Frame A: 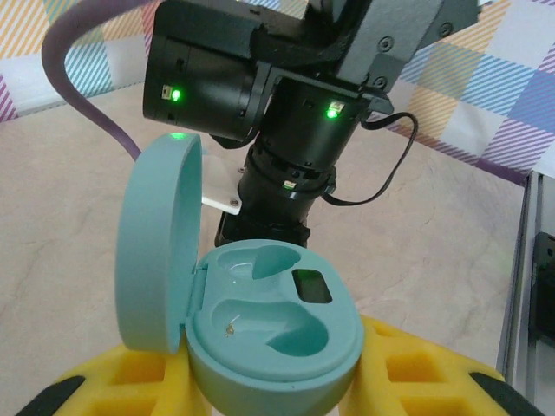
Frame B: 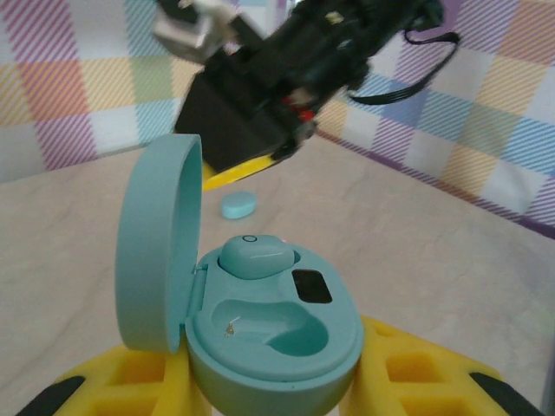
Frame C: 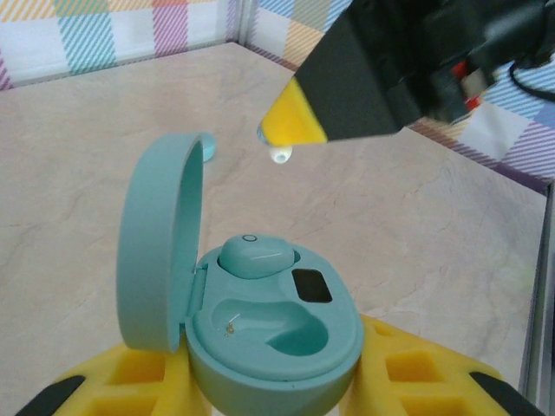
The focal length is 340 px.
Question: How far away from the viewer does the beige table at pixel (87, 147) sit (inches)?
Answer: 16.7 inches

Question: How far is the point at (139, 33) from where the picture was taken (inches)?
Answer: 24.5 inches

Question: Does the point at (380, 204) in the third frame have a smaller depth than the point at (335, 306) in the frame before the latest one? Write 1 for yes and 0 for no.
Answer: 0

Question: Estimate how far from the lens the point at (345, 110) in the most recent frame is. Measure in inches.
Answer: 6.2 inches

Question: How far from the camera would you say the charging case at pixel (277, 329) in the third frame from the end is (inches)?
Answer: 3.0 inches

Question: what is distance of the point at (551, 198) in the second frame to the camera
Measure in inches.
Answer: 25.1 inches

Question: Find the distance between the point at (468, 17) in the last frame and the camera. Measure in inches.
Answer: 4.8 inches

